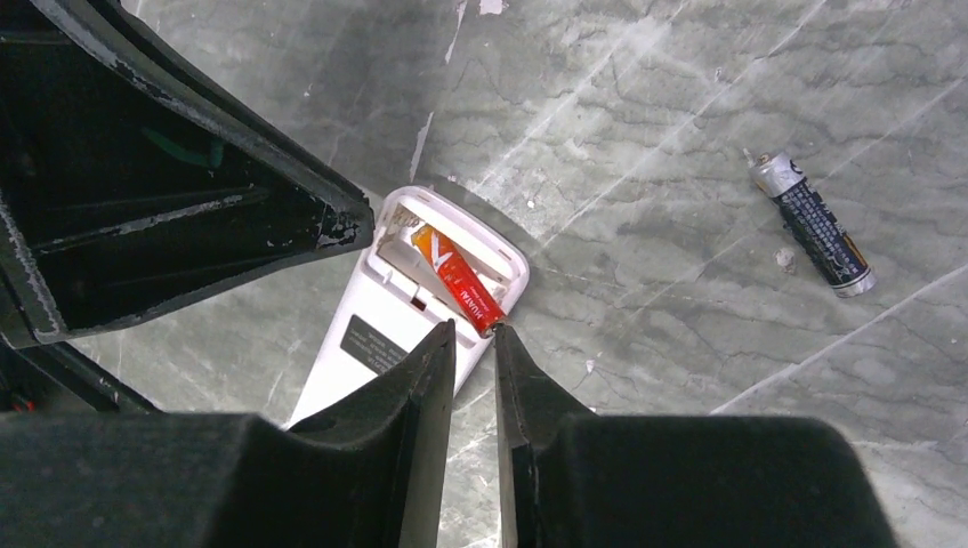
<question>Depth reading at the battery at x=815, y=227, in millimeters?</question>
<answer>about 124 millimeters</answer>
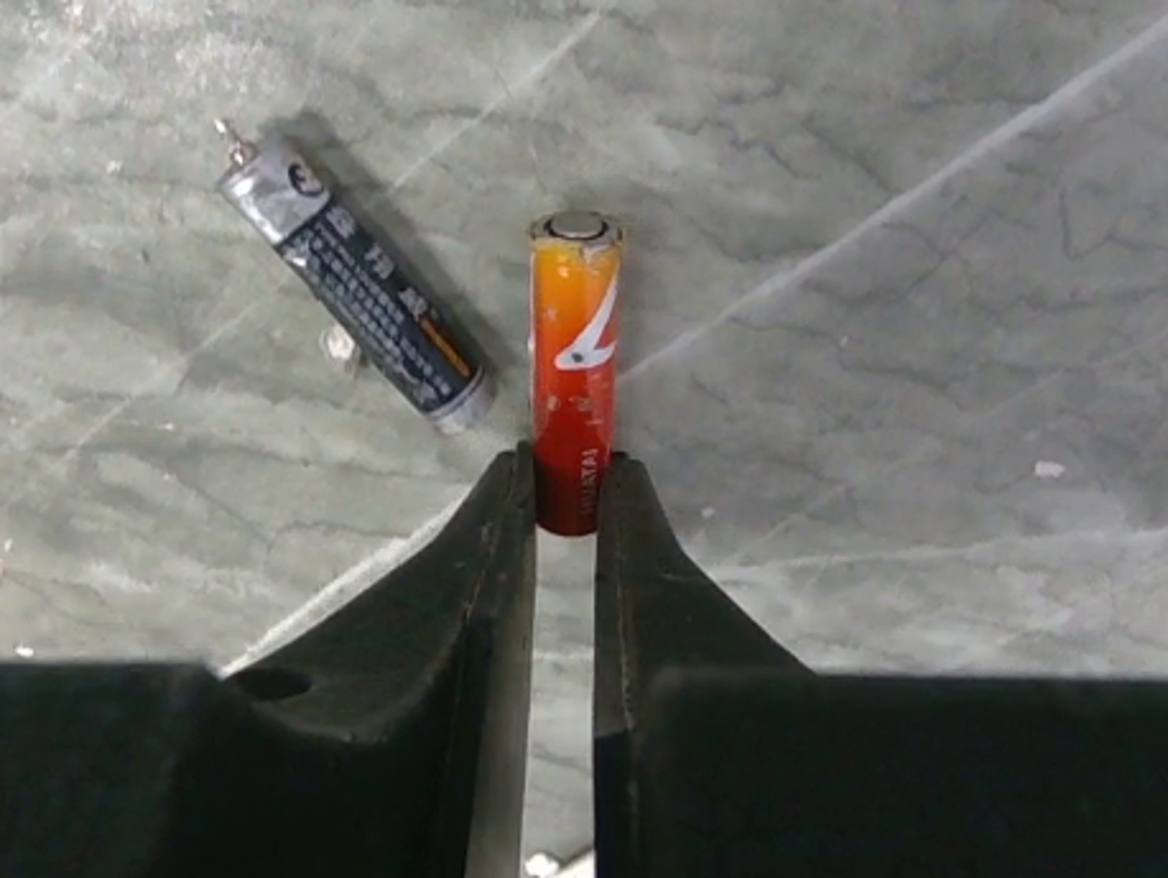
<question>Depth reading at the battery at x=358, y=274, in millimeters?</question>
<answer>about 129 millimeters</answer>
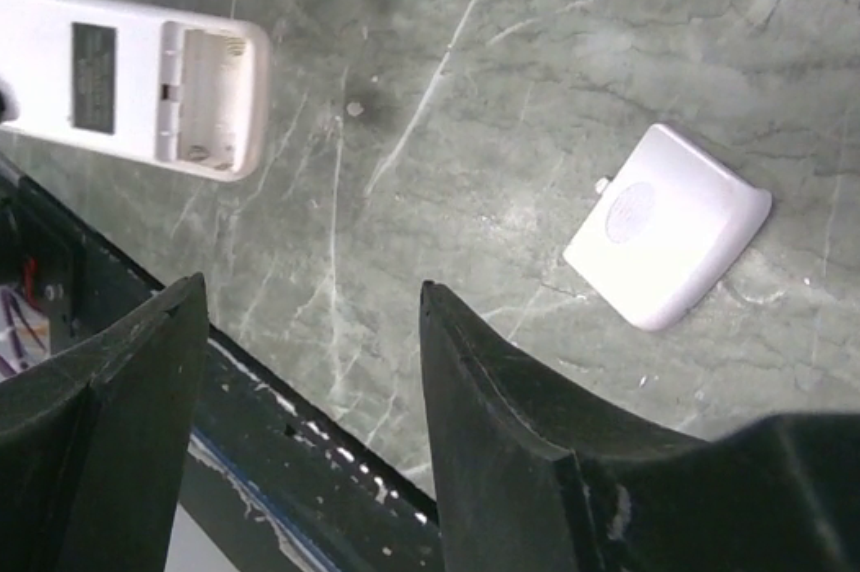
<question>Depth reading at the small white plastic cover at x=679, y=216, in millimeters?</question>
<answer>about 183 millimeters</answer>
